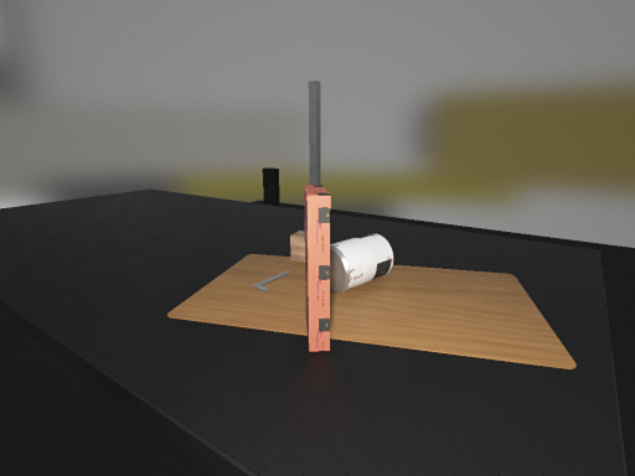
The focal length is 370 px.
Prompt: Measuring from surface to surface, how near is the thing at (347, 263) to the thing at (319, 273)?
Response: Approximately 2.6 inches

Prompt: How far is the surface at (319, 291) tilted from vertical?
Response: Approximately 0 degrees

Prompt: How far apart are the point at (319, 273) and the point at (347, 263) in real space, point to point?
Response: Approximately 5.9 inches

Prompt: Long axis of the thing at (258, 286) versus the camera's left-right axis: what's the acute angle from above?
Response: Approximately 53 degrees

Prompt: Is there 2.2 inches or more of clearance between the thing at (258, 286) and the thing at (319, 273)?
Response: Yes

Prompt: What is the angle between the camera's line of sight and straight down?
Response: Approximately 74 degrees

